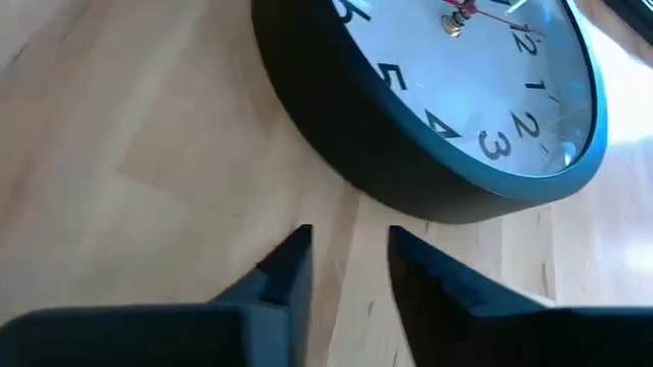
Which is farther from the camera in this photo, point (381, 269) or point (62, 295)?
point (381, 269)

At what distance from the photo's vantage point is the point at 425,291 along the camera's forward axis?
0.075 meters

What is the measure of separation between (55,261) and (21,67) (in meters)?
0.058

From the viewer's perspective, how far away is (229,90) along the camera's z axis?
12.4 cm

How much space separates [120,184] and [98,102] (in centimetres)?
2.7

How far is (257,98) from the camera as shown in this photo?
129 mm

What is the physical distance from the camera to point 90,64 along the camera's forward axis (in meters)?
0.105

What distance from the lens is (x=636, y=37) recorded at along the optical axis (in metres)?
0.366

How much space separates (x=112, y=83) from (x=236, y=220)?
60 mm

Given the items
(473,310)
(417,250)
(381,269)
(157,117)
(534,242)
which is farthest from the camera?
(534,242)

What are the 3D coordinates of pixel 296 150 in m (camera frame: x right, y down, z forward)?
(-0.012, -0.013, 0.130)

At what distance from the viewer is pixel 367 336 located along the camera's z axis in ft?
0.401

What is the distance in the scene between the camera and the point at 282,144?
0.421 ft

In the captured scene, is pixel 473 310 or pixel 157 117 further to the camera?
pixel 157 117

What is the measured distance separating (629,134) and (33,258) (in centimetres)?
39.3

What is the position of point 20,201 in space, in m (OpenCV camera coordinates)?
(-0.082, 0.004, 0.088)

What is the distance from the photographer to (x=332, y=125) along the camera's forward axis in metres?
0.120
